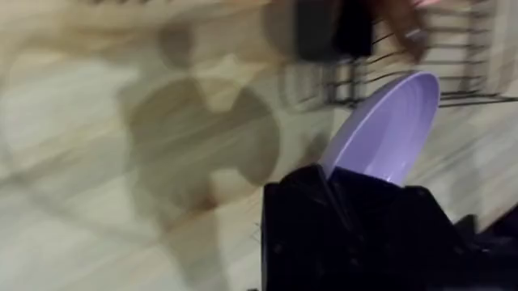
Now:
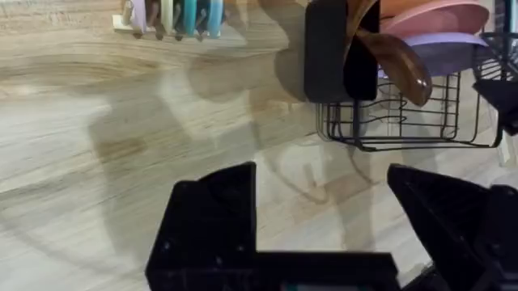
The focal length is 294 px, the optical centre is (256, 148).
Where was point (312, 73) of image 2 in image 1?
[301, 29]
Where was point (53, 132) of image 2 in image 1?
[16, 118]
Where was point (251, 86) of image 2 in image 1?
[234, 50]
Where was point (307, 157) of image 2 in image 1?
[305, 125]
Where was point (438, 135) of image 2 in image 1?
[456, 89]
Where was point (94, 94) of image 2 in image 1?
[54, 72]
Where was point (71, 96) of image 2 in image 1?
[29, 77]
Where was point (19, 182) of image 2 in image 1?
out of view
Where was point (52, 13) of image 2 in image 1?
out of view
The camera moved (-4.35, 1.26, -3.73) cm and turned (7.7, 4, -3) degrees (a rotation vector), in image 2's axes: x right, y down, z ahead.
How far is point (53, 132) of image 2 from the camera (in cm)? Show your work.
In image 1: (16, 118)
Lens distortion: small
With the camera's turn undone = (16, 118) rotated by (-7.7, -4, 3) degrees = (-17, 143)
Shift in x = -17 - 53 = -70 px
Pixels from centre = -17 - 256 = -273 px
Depth = (focal length * move right - pixels from centre * move ahead) / shift = (294 * (-4.35) - (-273) * (-3.73)) / (-70) = (-1278.9 - 1018.29) / (-70) = -2297.19 / (-70) = 32.8 cm
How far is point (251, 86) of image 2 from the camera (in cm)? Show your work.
In image 1: (234, 50)
Lens distortion: small
With the camera's turn undone = (234, 50) rotated by (-7.7, -4, 3) degrees = (218, 90)
Shift in x = 218 - 251 = -33 px
Pixels from centre = 218 - 256 = -38 px
Depth = (focal length * move right - pixels from centre * move ahead) / shift = (294 * (-4.35) - (-38) * (-3.73)) / (-33) = (-1278.9 - 141.74) / (-33) = -1420.64 / (-33) = 43.0 cm
